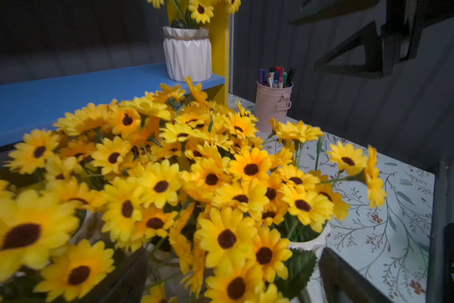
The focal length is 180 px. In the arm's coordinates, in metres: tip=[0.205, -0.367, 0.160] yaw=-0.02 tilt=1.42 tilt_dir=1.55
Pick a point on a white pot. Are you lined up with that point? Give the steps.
White pot: pixel (186, 44)
Spot straight below the gripper: (232, 262)
Error right in the image ~ -0.086 m
Error up in the image ~ 0.309 m
Image right, in the arm's axes = (cos(yaw), sin(yaw)) = (cos(-0.02), sin(-0.02)) = (1.000, -0.020)
Image up, in the arm's axes = (-sin(yaw), cos(yaw)) = (0.020, 1.000)
Move = error right * image right + error up * image up = -0.086 * (1.000, -0.020) + 0.309 * (0.020, 1.000) = (-0.080, 0.311) m
Target = tip + move = (0.205, -0.367) + (-0.080, 0.311) = (0.125, -0.056) m
Distance to move = sqrt((-0.080)**2 + 0.311**2) = 0.321 m
Lined up (within 0.02 m)? 0.321 >= 0.02, so no
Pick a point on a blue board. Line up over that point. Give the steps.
Blue board: pixel (24, 106)
Spot straight below the gripper: (232, 262)
Error right in the image ~ -0.281 m
Error up in the image ~ 0.179 m
Image right, in the arm's axes = (cos(yaw), sin(yaw)) = (cos(-0.02), sin(-0.02)) = (1.000, -0.020)
Image up, in the arm's axes = (-sin(yaw), cos(yaw)) = (0.020, 1.000)
Move = error right * image right + error up * image up = -0.281 * (1.000, -0.020) + 0.179 * (0.020, 1.000) = (-0.277, 0.185) m
Target = tip + move = (0.205, -0.367) + (-0.277, 0.185) = (-0.072, -0.182) m
Distance to move = sqrt((-0.277)**2 + 0.185**2) = 0.333 m
Lined up before the move (within 0.02 m)? 0.333 >= 0.02, so no
